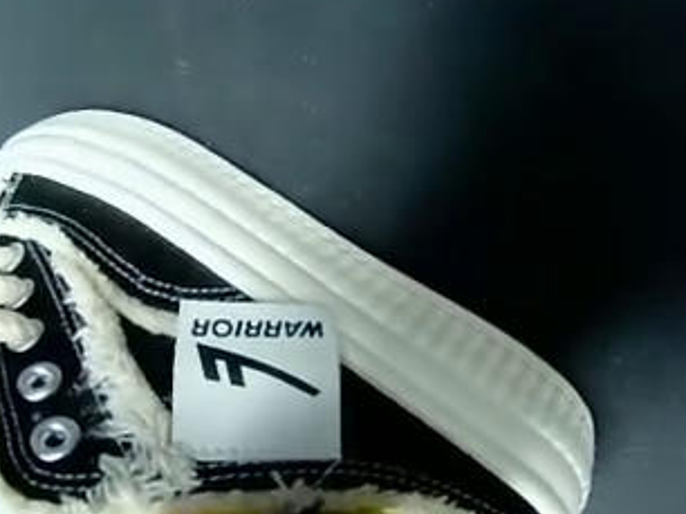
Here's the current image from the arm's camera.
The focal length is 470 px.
**Question:** What's the straight distance from the surface at column 238, row 268 over to the surface at column 43, row 362? Tell me briefly.
**Answer:** Estimated: 55 mm.

**Question:** What's the distance from my viewpoint to the surface at column 43, row 362? Tell me briefly.
**Answer:** The camera is 96 mm from the surface at column 43, row 362.

**Question:** What's the distance from my viewpoint to the surface at column 646, row 326? Tell me briefly.
**Answer:** About 95 mm.

**Question:** Determine whether the surface at column 229, row 129 or the surface at column 563, row 14 is closer to the camera. Tell me briefly.
**Answer:** I'd say the surface at column 563, row 14.

**Question:** Measure how far the surface at column 384, row 194 and the surface at column 646, row 326 are from each other. Tell me briefly.
**Answer:** Roughly 73 mm in a straight line.

**Question:** Depth of the surface at column 341, row 358 from the viewer? Tell me briefly.
**Answer:** It's 101 mm away.

**Question:** Work out how far the surface at column 238, row 268 is from the camera's viewpoint. Tell me briefly.
**Answer:** Somewhere near 113 mm.

**Question:** How much distance separates the camera from the surface at column 384, row 194? Tell me briefly.
**Answer:** Roughly 116 mm.

